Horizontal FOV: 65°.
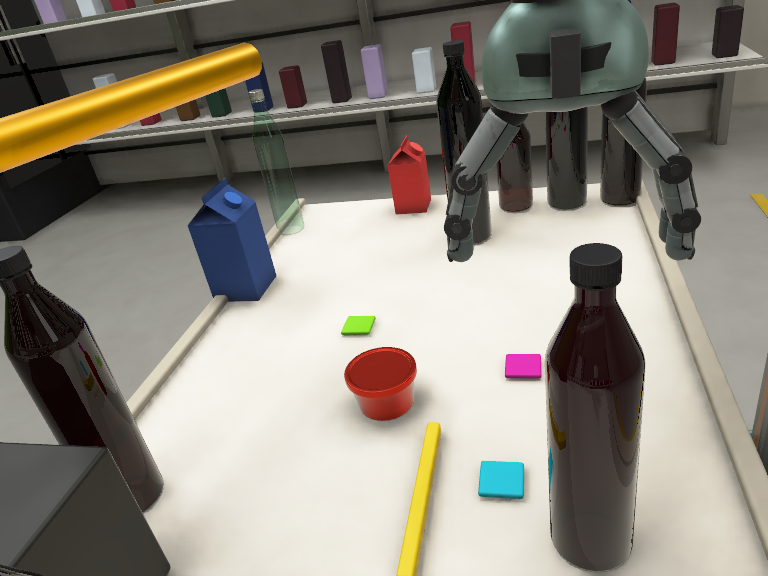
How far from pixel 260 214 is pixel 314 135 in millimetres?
747

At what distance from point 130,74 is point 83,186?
927mm

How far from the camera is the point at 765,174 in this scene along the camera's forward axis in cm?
297.5

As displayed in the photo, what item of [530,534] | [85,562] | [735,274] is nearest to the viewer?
[85,562]

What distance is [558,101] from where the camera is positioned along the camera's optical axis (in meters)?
0.33

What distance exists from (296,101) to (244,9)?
0.77 metres

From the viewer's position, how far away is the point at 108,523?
51.5 cm

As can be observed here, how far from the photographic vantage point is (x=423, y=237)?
3.838ft

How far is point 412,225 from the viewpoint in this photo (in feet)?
4.03

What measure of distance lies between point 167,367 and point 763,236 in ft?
8.16

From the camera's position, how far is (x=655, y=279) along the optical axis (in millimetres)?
912

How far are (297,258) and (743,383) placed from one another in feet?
4.63

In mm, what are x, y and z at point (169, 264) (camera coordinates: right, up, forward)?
(-1148, 126, 3197)

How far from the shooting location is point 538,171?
3.50 meters

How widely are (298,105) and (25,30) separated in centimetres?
156.4

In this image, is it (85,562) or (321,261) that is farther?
(321,261)

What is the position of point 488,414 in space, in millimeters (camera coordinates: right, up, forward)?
(126, -152, 718)

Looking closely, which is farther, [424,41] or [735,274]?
[424,41]

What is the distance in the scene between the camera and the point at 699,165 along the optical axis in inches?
126.04

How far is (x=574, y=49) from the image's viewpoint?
0.30 m

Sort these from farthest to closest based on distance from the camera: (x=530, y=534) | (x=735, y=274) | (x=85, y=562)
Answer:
(x=735, y=274) > (x=530, y=534) > (x=85, y=562)

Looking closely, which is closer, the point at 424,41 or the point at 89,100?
the point at 89,100

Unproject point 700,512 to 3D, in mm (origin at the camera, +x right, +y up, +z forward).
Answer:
(297, -211, 561)
